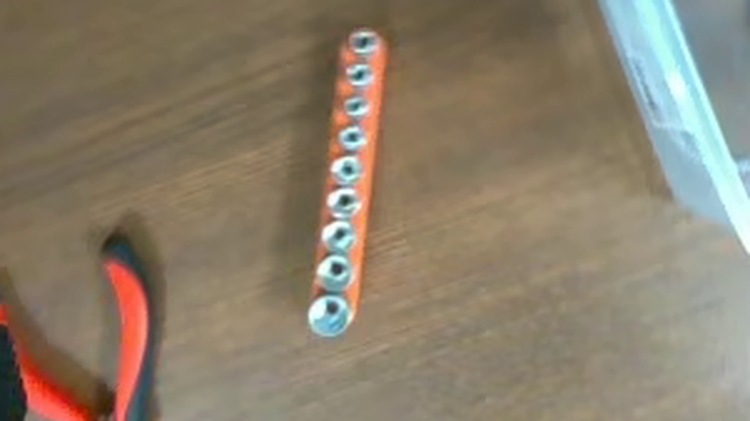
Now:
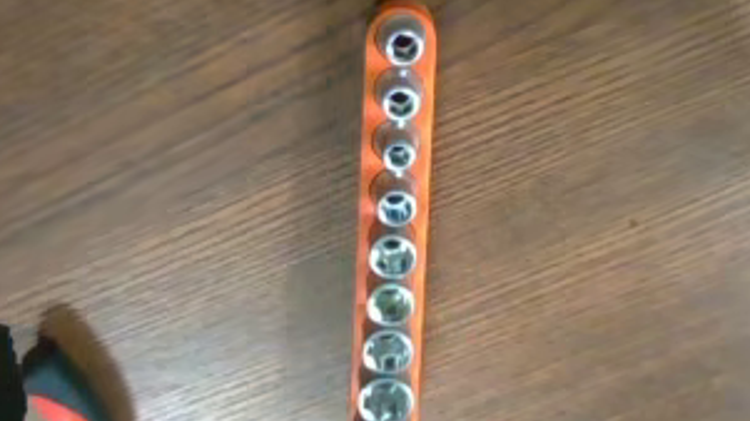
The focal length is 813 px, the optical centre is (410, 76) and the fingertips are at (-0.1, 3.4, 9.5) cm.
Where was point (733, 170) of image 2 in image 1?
[564, 154]
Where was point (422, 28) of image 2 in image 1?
[377, 39]
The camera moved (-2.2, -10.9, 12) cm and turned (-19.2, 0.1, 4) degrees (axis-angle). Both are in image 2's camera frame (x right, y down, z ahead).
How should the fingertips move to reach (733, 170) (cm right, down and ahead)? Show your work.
Same point in image 1: (564, 154)
Lens distortion: small
Corrected for the turn = (564, 154) rotated by (19.2, -0.1, -4) degrees = (562, -134)
Disparity in y = -134 − 170 = -304 px
Pixels from centre = -134 − 76 = -210 px
Depth = (focal length × move down − pixels from centre × move ahead) ÷ disparity = (813 × (-10.9) − (-210) × 12) ÷ (-304) = (-8861.7 − (-2520)) ÷ (-304) = -6341.7 ÷ (-304) = 20.9 cm
Right of the camera = (x − centre x) × depth ÷ focal length = (733 − 410) × 20.9 ÷ 813 = 8.3 cm
Down from the camera = (y − centre y) × depth ÷ focal length = (170 − 76) × 20.9 ÷ 813 = 2.4 cm
Offset = (right, down, depth) − fingertips = (8.3, 2.4, 20.9) − (-0.1, 3.4, 9.5) = (8.4, -1.0, 11.4) cm
Between the fingers? no
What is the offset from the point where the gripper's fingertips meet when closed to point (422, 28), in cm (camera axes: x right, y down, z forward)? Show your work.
Same point in image 1: (377, 39)
Lens distortion: small
Corrected for the turn = (377, 39) rotated by (19.2, -0.1, -4) degrees = (360, -246)
Disparity in y = -246 − 28 = -274 px
Pixels from centre = -246 − 76 = -322 px
Depth = (focal length × move down − pixels from centre × move ahead) ÷ disparity = (813 × (-10.9) − (-322) × 12) ÷ (-274) = (-8861.7 − (-3864)) ÷ (-274) = -4997.7 ÷ (-274) = 18.2 cm
Right of the camera = (x − centre x) × depth ÷ focal length = (422 − 410) × 18.2 ÷ 813 = 0.3 cm
Down from the camera = (y − centre y) × depth ÷ focal length = (28 − 76) × 18.2 ÷ 813 = -1.1 cm
Offset = (right, down, depth) − fingertips = (0.3, -1.1, 18.2) − (-0.1, 3.4, 9.5) = (0.4, -4.5, 8.7) cm
Between the fingers? no
